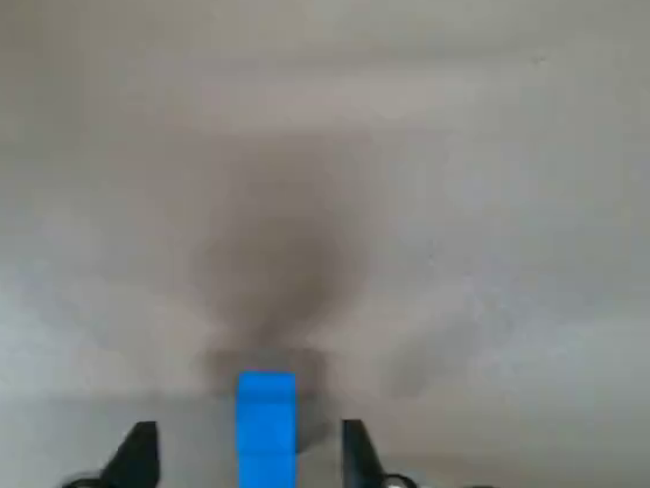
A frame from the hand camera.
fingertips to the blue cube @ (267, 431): 0.8 inches
